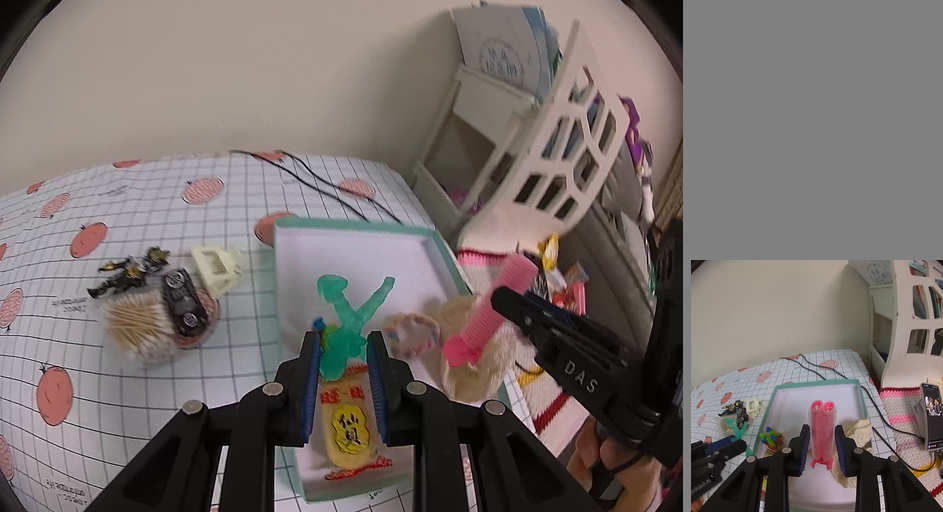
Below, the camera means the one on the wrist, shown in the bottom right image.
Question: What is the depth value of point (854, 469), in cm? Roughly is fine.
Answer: 6 centimetres

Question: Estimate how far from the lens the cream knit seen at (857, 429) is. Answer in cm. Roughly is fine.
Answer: 16 centimetres

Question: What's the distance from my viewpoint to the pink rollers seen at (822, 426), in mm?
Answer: 105 millimetres

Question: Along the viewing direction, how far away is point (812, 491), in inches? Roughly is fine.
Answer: 6 inches

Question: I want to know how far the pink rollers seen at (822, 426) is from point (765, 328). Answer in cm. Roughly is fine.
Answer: 54 centimetres

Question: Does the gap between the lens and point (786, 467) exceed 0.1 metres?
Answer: No

